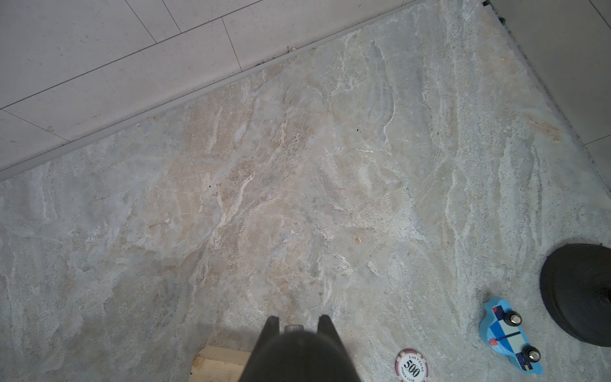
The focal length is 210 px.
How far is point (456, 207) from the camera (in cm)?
30.7
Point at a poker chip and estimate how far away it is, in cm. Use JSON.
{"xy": [411, 365], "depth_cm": 27.6}
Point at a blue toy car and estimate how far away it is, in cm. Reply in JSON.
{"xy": [511, 333], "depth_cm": 25.9}
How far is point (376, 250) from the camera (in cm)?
30.4
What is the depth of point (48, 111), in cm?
32.8
